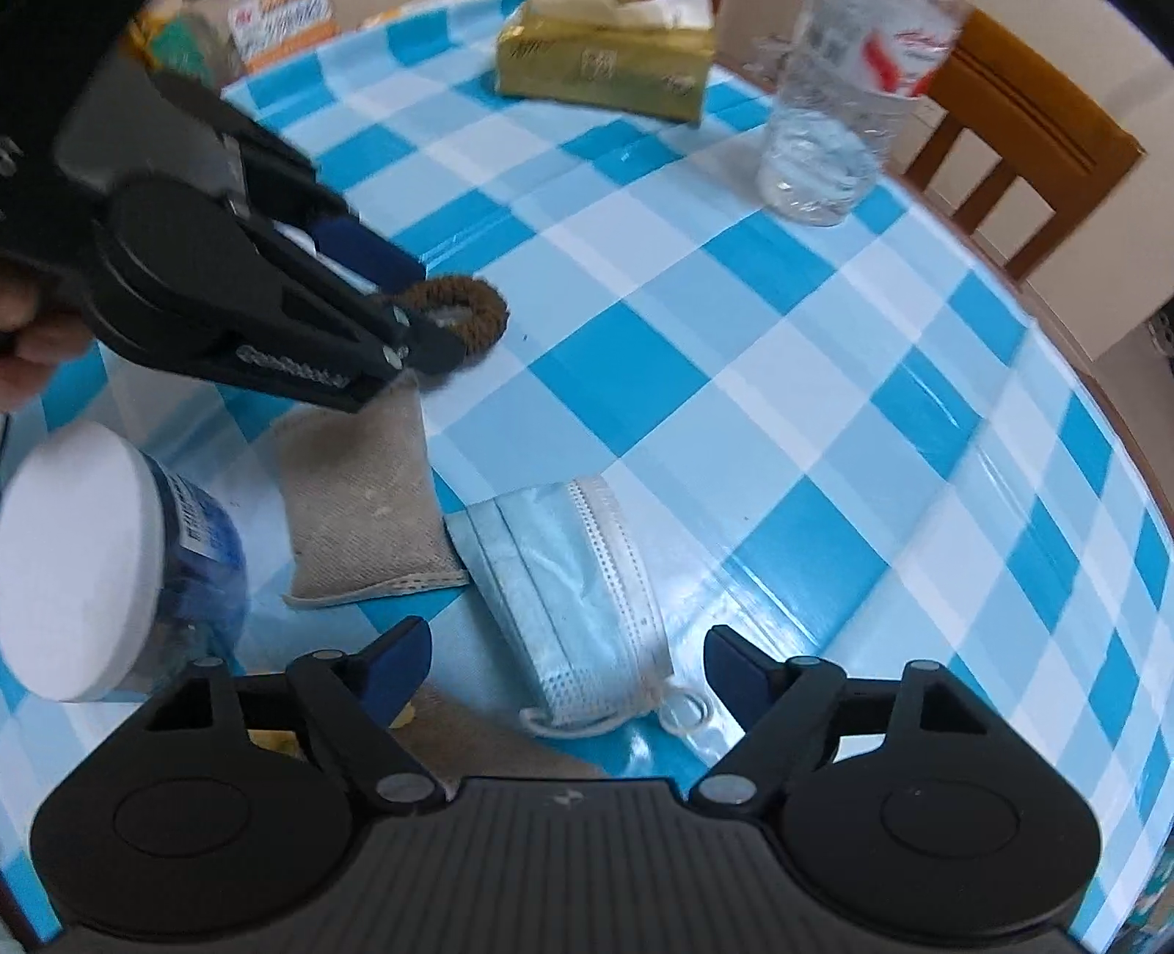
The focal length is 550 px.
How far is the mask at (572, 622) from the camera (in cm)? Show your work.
Physical size ≈ 5.0 cm
Edges: (509, 647), (654, 592)
Size in pixels = √((654 − 509)² + (647 − 592)²) = 155 px
Depth = focal length × physical size / size in pixels = 550 × 5.0 / 155 = 17.7 cm
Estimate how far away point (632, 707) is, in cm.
15.9
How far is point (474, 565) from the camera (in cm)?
17.4
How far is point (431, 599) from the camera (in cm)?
19.2
